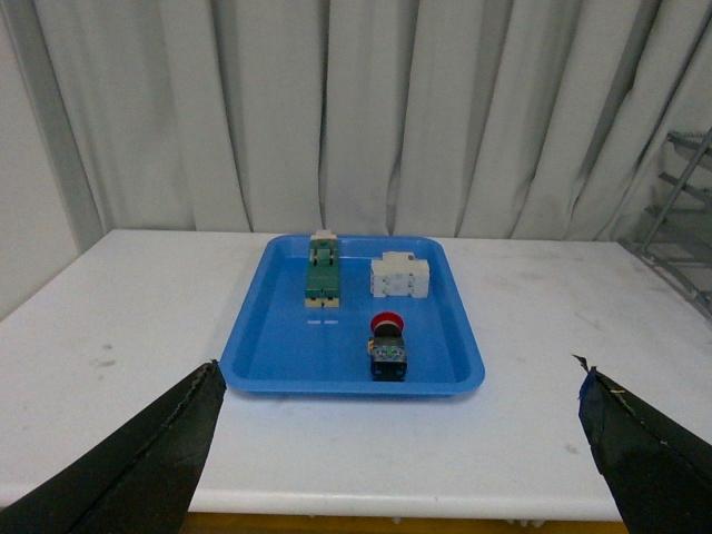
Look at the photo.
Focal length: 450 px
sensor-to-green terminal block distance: 55.7 centimetres
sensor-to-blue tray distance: 50.3 centimetres
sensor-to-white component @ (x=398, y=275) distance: 57.9 centimetres
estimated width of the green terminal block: 4.2 centimetres
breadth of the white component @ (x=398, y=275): 7.5 centimetres
